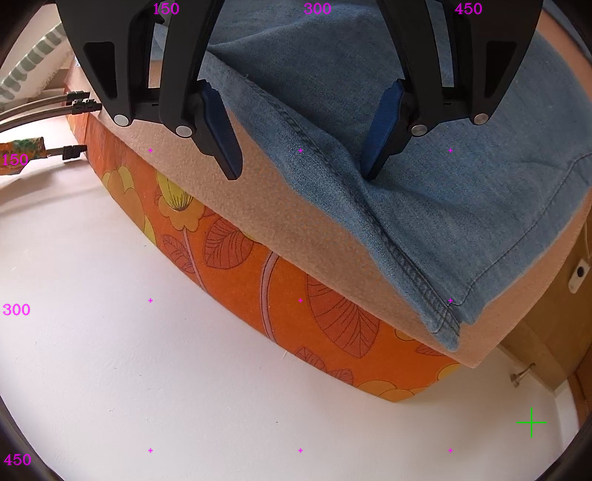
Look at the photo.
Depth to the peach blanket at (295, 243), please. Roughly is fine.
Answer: 144 mm
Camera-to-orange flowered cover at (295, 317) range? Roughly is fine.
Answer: 171 mm
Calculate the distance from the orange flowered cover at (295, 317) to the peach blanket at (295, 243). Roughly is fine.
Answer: 65 mm
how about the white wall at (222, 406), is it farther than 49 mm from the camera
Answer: yes
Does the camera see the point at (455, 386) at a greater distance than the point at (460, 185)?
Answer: yes
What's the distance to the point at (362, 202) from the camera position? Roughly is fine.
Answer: 113 mm
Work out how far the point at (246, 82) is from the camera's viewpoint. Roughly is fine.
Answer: 105 mm
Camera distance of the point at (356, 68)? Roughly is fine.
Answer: 93 mm
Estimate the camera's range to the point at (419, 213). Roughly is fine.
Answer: 106 mm
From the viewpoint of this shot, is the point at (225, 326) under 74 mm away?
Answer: no
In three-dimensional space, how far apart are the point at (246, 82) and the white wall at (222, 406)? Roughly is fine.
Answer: 208 mm
